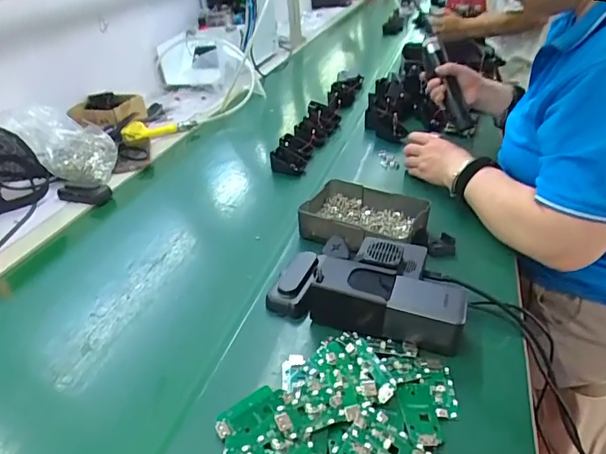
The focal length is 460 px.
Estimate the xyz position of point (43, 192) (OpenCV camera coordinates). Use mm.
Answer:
(-503, -67, 851)

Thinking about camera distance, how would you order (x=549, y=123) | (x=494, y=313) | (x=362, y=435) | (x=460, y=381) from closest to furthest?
(x=362, y=435) → (x=460, y=381) → (x=494, y=313) → (x=549, y=123)

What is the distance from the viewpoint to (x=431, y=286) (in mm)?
508

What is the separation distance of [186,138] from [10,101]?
662 mm

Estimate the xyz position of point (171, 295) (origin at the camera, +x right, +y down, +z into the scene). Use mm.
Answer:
(-175, 91, 598)

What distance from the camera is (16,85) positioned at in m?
1.351

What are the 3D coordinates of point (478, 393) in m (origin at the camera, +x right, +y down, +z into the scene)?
(0.164, 0.157, 0.448)

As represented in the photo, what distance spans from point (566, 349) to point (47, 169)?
1.003 metres

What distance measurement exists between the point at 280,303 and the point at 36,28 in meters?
1.241

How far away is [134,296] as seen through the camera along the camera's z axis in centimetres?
59.6

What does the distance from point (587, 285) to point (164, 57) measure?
126.4 centimetres

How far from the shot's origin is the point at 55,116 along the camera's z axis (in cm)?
94.2

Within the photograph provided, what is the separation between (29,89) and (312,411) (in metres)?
1.422

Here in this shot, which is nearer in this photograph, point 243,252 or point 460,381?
point 460,381

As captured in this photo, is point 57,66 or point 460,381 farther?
point 57,66

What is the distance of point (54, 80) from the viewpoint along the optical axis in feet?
4.457

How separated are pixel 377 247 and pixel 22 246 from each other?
56.3 centimetres

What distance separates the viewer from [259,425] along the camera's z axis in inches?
15.99

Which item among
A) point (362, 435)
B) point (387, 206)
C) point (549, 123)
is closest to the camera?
point (362, 435)

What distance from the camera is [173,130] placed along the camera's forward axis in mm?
1091

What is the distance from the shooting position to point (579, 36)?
64.4 cm

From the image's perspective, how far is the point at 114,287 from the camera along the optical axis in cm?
61.7
